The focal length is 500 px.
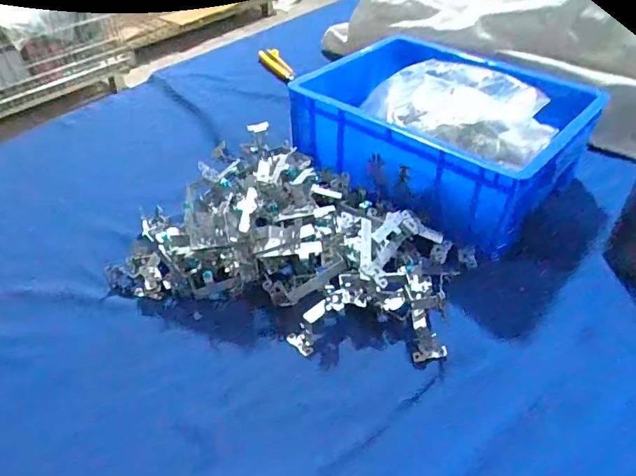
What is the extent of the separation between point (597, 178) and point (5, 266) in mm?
768

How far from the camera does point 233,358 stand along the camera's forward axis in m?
0.530

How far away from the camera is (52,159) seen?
0.806m

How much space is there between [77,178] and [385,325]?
539mm

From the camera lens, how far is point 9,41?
6.962ft

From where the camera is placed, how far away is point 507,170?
1.770 feet

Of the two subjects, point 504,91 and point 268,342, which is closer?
point 268,342

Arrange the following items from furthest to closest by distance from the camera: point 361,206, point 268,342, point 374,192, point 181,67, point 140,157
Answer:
1. point 181,67
2. point 140,157
3. point 374,192
4. point 361,206
5. point 268,342

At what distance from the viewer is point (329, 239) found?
56.5cm

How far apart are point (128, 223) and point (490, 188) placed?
1.518ft

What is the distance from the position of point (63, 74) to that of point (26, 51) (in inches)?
7.92

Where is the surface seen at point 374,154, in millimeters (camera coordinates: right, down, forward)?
(73, -106, 639)

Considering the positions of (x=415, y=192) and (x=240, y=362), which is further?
(x=415, y=192)

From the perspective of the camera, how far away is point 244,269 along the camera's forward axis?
0.552 metres

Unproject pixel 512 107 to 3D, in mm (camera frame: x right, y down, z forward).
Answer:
(244, -164, 630)

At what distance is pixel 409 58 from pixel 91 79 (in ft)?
7.184

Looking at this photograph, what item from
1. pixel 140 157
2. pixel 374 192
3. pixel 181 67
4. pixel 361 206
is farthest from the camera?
pixel 181 67

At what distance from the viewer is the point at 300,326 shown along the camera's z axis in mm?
524

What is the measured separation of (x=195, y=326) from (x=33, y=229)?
0.318 m

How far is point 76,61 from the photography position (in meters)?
2.396

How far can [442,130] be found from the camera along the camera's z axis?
0.621 metres

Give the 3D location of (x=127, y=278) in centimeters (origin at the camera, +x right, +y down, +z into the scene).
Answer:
(-21.9, 4.6, 57.7)

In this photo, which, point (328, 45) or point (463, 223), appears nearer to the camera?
point (463, 223)
